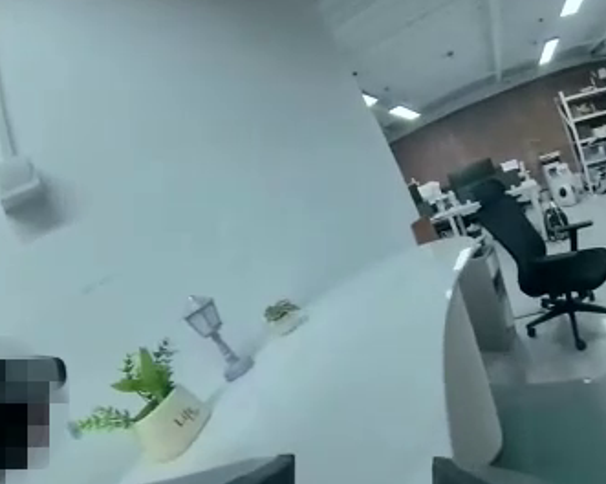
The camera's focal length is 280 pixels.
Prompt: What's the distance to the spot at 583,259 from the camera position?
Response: Approximately 1117 mm.

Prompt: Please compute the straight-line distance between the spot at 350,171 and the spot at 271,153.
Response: Approximately 512 mm.

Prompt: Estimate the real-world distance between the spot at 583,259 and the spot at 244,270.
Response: Approximately 1776 mm.

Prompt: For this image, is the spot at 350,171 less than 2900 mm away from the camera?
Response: Yes.

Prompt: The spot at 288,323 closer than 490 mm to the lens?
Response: No.

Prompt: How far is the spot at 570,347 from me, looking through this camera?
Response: Approximately 1095 mm.

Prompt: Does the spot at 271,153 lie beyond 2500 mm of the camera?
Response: No.

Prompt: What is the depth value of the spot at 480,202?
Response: Approximately 1597 mm.

